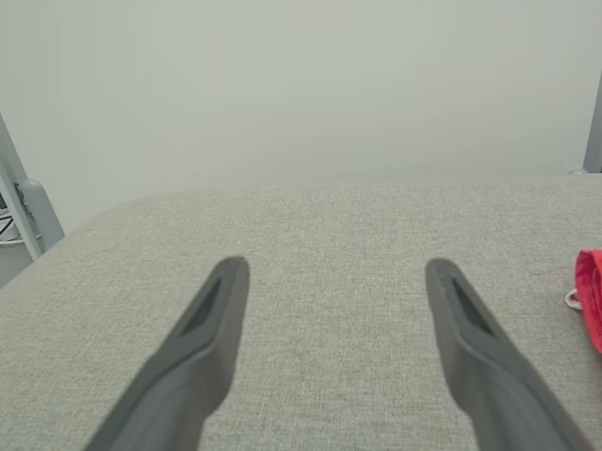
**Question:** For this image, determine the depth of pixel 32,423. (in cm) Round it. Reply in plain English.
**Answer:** The camera is 25 cm from pixel 32,423.

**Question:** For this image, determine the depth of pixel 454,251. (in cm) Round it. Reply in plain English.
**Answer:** The camera is 31 cm from pixel 454,251.

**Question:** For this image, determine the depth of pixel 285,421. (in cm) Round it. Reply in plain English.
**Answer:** The camera is 22 cm from pixel 285,421.

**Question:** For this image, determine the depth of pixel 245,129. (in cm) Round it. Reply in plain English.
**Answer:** The camera is 79 cm from pixel 245,129.

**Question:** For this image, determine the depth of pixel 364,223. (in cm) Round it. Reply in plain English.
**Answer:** The camera is 37 cm from pixel 364,223.

